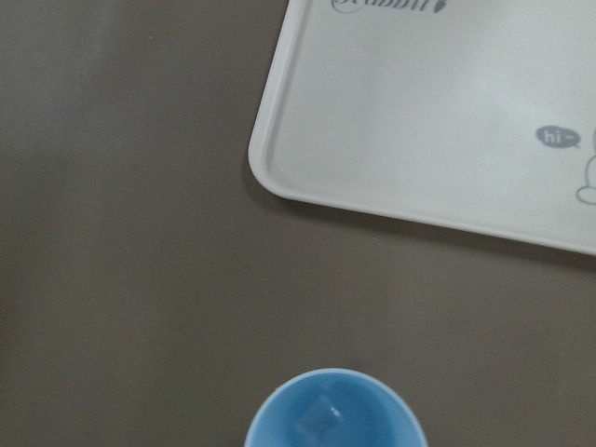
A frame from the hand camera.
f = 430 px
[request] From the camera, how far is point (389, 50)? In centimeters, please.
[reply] Point (389, 50) sits about 34.6 centimeters away.
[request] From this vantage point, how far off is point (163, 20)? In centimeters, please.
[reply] I'd say 37.7 centimeters.
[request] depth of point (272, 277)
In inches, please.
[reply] That's 12.4 inches.
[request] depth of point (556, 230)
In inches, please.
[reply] Roughly 11.9 inches from the viewpoint.
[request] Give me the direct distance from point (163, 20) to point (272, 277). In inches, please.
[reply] Roughly 9.7 inches in a straight line.
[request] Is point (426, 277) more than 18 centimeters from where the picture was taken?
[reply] Yes.
